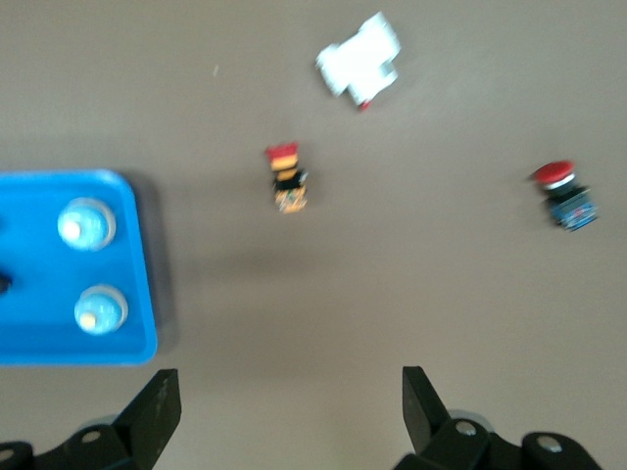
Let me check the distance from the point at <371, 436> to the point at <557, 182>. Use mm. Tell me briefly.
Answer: ~433 millimetres
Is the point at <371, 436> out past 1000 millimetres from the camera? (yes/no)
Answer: No.
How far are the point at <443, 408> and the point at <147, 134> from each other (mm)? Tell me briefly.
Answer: Around 460 millimetres, point to point.
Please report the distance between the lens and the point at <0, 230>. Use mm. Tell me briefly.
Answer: The point at <0, 230> sits about 505 millimetres away.
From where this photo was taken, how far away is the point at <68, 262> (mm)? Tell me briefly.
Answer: Around 513 millimetres.
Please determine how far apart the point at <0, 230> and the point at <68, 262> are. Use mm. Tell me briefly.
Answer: 97 millimetres
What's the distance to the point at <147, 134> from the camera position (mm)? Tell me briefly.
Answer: The camera is 463 millimetres from the point at <147, 134>.
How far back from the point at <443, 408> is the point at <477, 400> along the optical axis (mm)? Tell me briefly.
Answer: That's about 424 millimetres.
